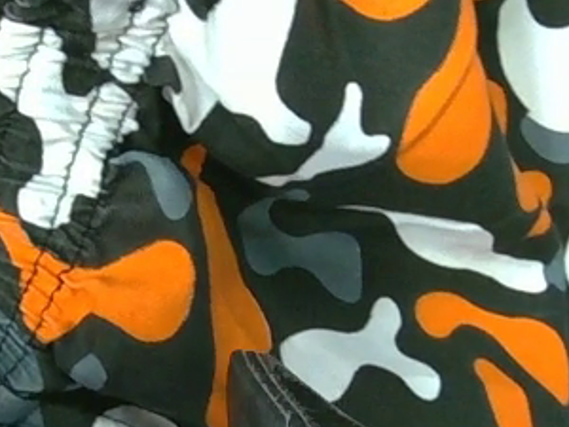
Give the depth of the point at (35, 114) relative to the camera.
about 14 centimetres
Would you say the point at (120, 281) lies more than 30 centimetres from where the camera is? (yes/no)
no
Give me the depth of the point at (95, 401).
about 15 centimetres
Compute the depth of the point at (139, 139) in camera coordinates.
about 14 centimetres
